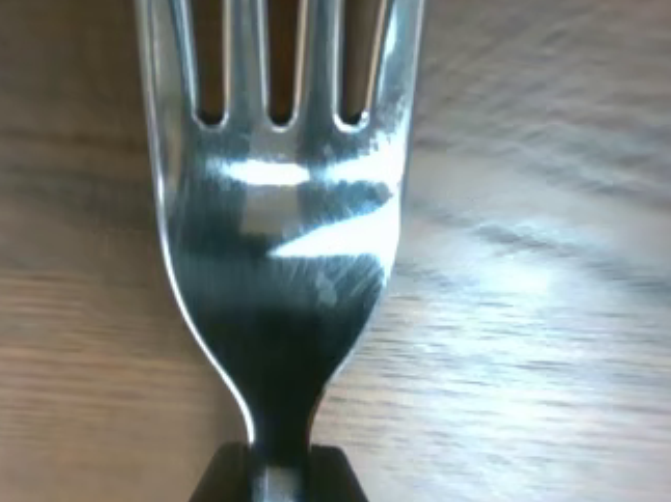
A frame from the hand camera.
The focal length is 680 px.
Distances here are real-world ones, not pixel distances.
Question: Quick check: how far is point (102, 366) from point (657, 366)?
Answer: That's roughly 3.4 inches.

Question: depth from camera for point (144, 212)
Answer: That's 3.5 inches.

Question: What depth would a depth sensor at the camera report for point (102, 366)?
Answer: It's about 4.1 inches away.

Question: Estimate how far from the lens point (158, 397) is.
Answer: It's 4.3 inches away.

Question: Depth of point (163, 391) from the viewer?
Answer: Roughly 4.2 inches from the viewpoint.

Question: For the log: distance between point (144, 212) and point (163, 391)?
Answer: ~1.3 inches

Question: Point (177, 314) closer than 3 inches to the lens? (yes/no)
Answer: no

